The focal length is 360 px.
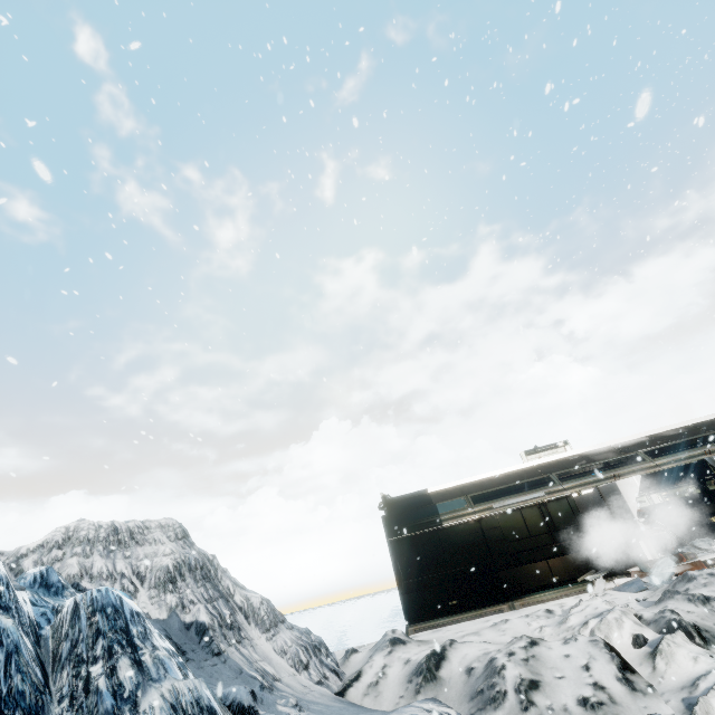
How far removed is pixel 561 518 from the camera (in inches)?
519

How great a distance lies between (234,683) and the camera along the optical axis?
6.94 meters

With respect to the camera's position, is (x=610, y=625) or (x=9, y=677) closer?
(x=9, y=677)

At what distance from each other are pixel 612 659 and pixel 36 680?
31.2 ft

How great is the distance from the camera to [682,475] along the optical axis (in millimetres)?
20141

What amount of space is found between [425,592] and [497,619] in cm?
268

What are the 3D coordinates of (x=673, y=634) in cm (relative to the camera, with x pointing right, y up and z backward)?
(639, -560, -724)

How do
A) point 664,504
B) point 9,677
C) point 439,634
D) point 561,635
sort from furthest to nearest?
1. point 664,504
2. point 439,634
3. point 561,635
4. point 9,677

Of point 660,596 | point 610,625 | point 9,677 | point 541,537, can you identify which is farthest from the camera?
point 541,537

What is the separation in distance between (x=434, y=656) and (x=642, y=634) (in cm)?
456

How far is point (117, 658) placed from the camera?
485 cm

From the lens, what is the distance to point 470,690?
7.44 m

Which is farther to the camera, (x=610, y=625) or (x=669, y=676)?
(x=610, y=625)

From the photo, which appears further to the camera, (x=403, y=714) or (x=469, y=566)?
(x=469, y=566)

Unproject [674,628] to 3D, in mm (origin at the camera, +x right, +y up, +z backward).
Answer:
(6575, -5624, -7422)

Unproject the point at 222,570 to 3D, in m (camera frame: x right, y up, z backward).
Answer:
(-3.88, -6.13, -10.30)

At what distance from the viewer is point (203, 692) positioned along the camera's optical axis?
4652mm

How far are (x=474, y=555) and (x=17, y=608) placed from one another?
12.7 meters

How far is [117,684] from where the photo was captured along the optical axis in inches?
180

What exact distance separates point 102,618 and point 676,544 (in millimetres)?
23007

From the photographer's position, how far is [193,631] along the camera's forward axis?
7.84 meters

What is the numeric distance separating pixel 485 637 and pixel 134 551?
9.54 meters

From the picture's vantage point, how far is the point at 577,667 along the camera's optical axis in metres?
7.06
